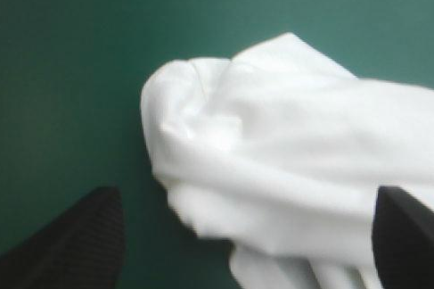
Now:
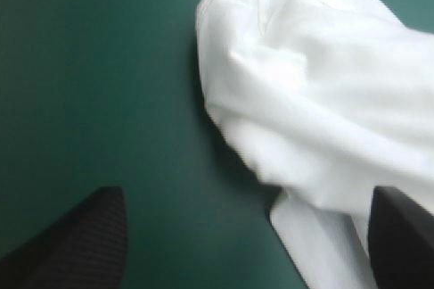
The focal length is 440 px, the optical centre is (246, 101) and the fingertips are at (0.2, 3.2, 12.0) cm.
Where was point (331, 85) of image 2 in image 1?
[264, 141]
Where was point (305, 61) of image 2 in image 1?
[239, 123]
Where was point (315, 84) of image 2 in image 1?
[249, 142]
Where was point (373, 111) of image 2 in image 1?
[307, 159]
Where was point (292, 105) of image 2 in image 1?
[223, 164]
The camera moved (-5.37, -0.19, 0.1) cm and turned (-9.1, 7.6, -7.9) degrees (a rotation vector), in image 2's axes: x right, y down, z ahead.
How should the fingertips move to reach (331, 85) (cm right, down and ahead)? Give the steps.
Match in image 1: (264, 141)
Lens distortion: small
Without the rotation = (264, 141) rotated by (9.1, -7.6, 7.9) degrees = (205, 69)
Parallax in x = 205 - 331 = -126 px
Pixels from centre = 205 - 246 = -41 px
Depth = (focal length · move right - pixels from centre · move ahead) / parallax = (440 · (-5.37) - (-41) · 0.1) / (-126) = (-2362.8 - (-4.1)) / (-126) = -2358.7 / (-126) = 18.7 cm
Right of the camera = (x - centre x) · depth / focal length = (331 - 246) · 18.7 / 440 = 3.6 cm
Down from the camera = (y - centre y) · depth / focal length = (85 - 101) · 18.7 / 440 = -0.7 cm
From the fingertips = (right, down, depth) - fingertips = (3.6, -0.7, 18.7) - (0.2, 3.2, 12.0) = (3.4, -3.9, 6.7) cm
Is that point where the fingertips would close? no
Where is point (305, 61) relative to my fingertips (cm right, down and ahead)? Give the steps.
Match in image 1: (239, 123)
Lens distortion: small
Without the rotation = (239, 123) rotated by (9.1, -7.6, 7.9) degrees = (182, 48)
Parallax in x = 182 - 305 = -123 px
Pixels from centre = 182 - 246 = -64 px
Depth = (focal length · move right - pixels from centre · move ahead) / parallax = (440 · (-5.37) - (-64) · 0.1) / (-123) = (-2362.8 - (-6.4)) / (-123) = -2356.4 / (-123) = 19.2 cm
Right of the camera = (x - centre x) · depth / focal length = (305 - 246) · 19.2 / 440 = 2.6 cm
Down from the camera = (y - centre y) · depth / focal length = (61 - 101) · 19.2 / 440 = -1.7 cm
From the fingertips = (right, down, depth) - fingertips = (2.6, -1.7, 19.2) - (0.2, 3.2, 12.0) = (2.4, -4.9, 7.2) cm
Is that point where the fingertips would close? no
